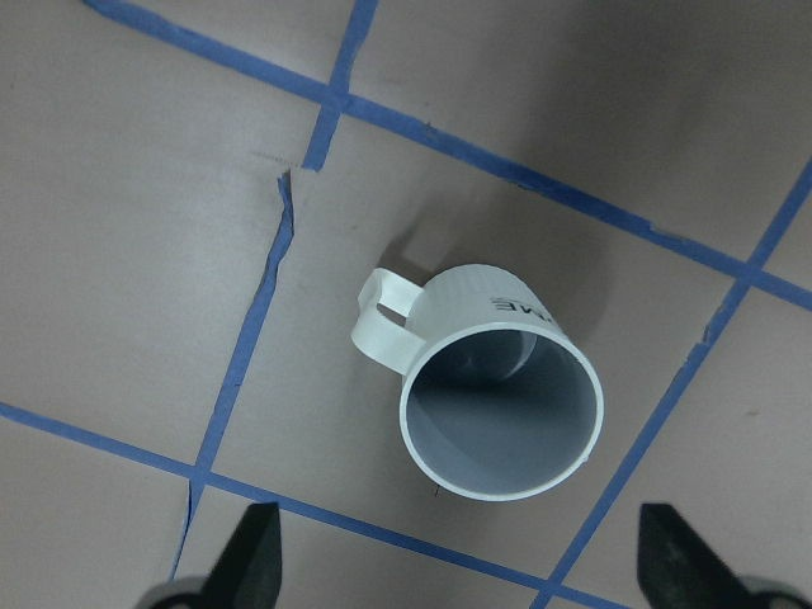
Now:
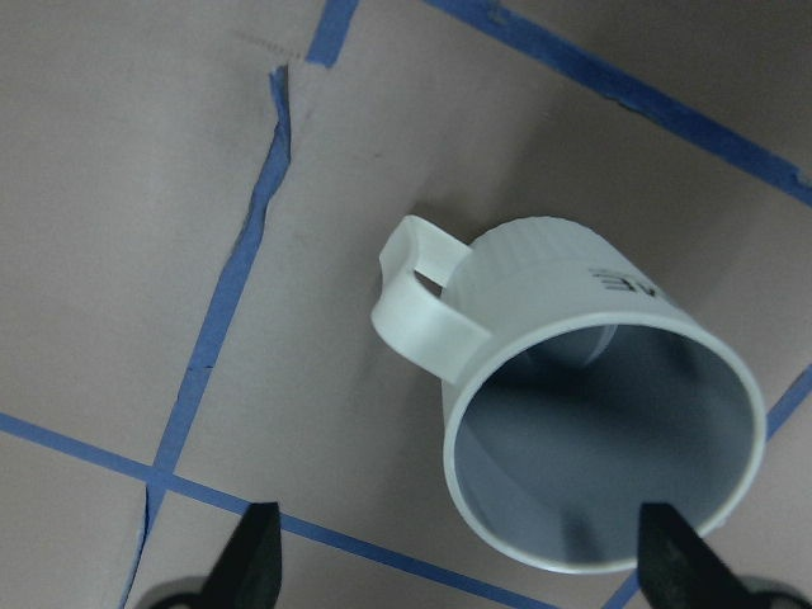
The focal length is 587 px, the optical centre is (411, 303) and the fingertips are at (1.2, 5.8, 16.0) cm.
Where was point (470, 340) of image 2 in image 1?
[413, 346]
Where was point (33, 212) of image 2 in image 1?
[112, 278]
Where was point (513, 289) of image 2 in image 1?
[444, 309]
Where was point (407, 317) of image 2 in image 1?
[373, 335]
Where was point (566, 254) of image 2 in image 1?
[479, 288]
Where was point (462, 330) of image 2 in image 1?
[408, 340]
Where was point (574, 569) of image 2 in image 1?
[492, 496]
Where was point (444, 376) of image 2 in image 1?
[398, 371]
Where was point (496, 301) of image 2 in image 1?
[433, 317]
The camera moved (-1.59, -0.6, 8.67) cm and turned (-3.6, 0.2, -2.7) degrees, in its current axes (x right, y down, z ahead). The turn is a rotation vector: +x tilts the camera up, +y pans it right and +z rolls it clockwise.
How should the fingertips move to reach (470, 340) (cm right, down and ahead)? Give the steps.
Same point in image 1: (413, 346)
Lens distortion: small
With the camera's turn undone = (413, 346) rotated by (3.6, -0.2, 2.7) degrees = (410, 309)
Shift in x = 410 - 470 = -60 px
Pixels from centre = 410 - 411 = -1 px
Depth = (focal length * move right - pixels from centre * move ahead) / shift = (587 * (-1.59) - (-1) * 8.67) / (-60) = (-933.33 - (-8.67)) / (-60) = -924.66 / (-60) = 15.4 cm
Right of the camera = (x - centre x) * depth / focal length = (470 - 411) * 15.4 / 587 = 1.5 cm
Down from the camera = (y - centre y) * depth / focal length = (340 - 303) * 15.4 / 587 = 1.0 cm
From the fingertips = (right, down, depth) - fingertips = (1.5, 1.0, 15.4) - (1.2, 5.8, 16.0) = (0.3, -4.8, -0.6) cm
Is that point where the fingertips would close? no
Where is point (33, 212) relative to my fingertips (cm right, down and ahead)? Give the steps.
Same point in image 1: (112, 278)
Lens distortion: small
With the camera's turn undone = (112, 278) rotated by (3.6, -0.2, 2.7) degrees = (110, 227)
Shift in x = 110 - 33 = 77 px
Pixels from centre = 110 - 411 = -301 px
Depth = (focal length * move right - pixels from centre * move ahead) / shift = (587 * (-1.59) - (-301) * 8.67) / 77 = (-933.33 - (-2609.67)) / 77 = 1676.34 / 77 = 21.8 cm
Right of the camera = (x - centre x) * depth / focal length = (33 - 411) * 21.8 / 587 = -14.0 cm
Down from the camera = (y - centre y) * depth / focal length = (212 - 303) * 21.8 / 587 = -3.4 cm
From the fingertips = (right, down, depth) - fingertips = (-14.0, -3.4, 21.8) - (1.2, 5.8, 16.0) = (-15.2, -9.2, 5.8) cm
Is that point where the fingertips would close? no
